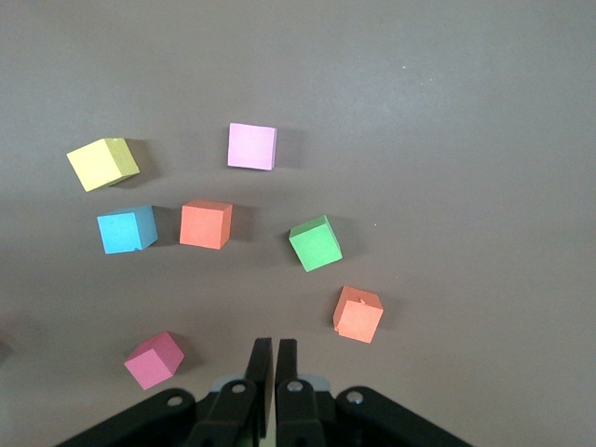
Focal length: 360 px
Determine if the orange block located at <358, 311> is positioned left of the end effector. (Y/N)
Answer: N
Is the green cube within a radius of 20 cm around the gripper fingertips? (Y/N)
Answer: N
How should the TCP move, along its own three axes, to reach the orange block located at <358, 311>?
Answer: right 10.5 cm; down 12.0 cm; forward 38.3 cm
